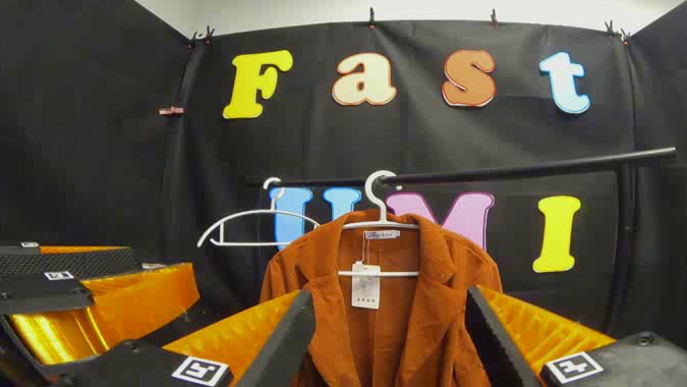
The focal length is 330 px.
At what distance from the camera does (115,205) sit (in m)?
1.009

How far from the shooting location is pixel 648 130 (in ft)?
2.909

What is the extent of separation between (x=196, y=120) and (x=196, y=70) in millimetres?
299

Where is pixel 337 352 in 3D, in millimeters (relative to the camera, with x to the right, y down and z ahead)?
(-21, 331, 527)

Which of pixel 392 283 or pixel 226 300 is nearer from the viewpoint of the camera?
pixel 392 283

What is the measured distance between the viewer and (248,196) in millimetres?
1231

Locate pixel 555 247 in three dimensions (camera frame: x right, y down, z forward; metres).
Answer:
(0.736, 0.254, 0.971)

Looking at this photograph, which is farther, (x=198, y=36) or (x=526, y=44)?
(x=198, y=36)

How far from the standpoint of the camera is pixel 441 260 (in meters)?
0.524

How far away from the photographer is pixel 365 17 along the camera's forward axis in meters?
1.284

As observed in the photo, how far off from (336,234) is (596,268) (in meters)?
1.044

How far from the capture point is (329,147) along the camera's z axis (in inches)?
47.26

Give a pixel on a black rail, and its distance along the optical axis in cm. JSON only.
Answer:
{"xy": [536, 170], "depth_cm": 35.6}

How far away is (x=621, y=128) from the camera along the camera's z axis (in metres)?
0.961

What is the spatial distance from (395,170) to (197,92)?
0.975m

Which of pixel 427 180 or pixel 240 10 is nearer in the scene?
pixel 427 180

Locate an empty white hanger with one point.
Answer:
[241,228]

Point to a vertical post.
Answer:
(626, 245)

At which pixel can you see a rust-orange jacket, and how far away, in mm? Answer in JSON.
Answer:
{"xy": [399, 358], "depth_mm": 540}

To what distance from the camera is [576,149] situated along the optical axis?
3.299 ft

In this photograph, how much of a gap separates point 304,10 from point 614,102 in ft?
5.870
